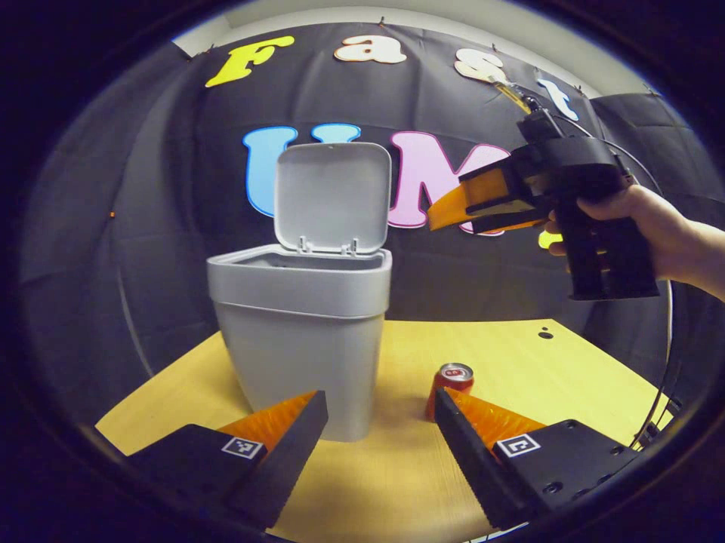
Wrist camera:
The image puts pixel (x=417, y=130) at a depth of 52.8 centimetres.
The depth at the bin seen at (x=301, y=332) is 21.3 centimetres.
Given pixel (x=279, y=346) and pixel (x=312, y=236), the farther one from the lens is pixel (x=312, y=236).
Seen from the camera, pixel (x=286, y=360) lies at a depth of 22.9 centimetres.
Pixel (x=421, y=427) lies at roughly 30.4 centimetres from the camera.
Pixel (x=350, y=259) lies at a distance from the bin seen at (x=301, y=332) of about 18.5 centimetres.
In camera coordinates, pixel (x=198, y=326) has a depth of 72.9 centimetres.
